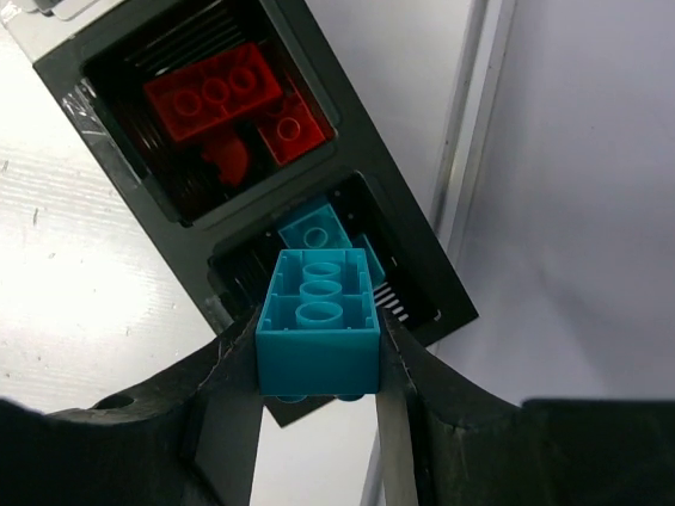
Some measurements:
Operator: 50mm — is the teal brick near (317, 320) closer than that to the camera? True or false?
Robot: false
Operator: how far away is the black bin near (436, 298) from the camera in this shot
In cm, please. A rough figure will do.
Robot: Depth: 21cm.
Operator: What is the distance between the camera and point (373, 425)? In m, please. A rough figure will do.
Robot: Its depth is about 0.37m.
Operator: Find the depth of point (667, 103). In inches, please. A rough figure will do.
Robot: Close to 7in.
